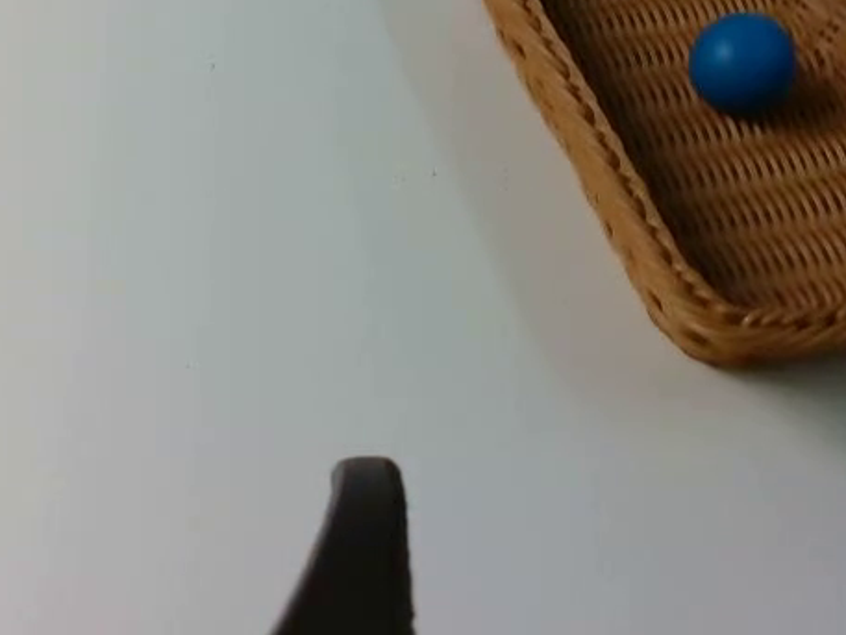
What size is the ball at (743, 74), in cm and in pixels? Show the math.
Real span ≈ 4.4 cm
Endpoints: (743, 13), (743, 113)
Span in pixels = 113 − 13 = 100 px
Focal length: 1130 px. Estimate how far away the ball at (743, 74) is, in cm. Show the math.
Distance from the camera = focal length × real span ÷ span in pixels = 1130 × 4.4 ÷ 100 = 49.7 cm
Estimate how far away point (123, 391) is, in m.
0.44
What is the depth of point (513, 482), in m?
0.42
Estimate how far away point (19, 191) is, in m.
0.50
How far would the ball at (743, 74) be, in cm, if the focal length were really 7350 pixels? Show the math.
Distance from the camera = focal length × real span ÷ span in pixels = 7350 × 4.4 ÷ 100 = 323.4 cm
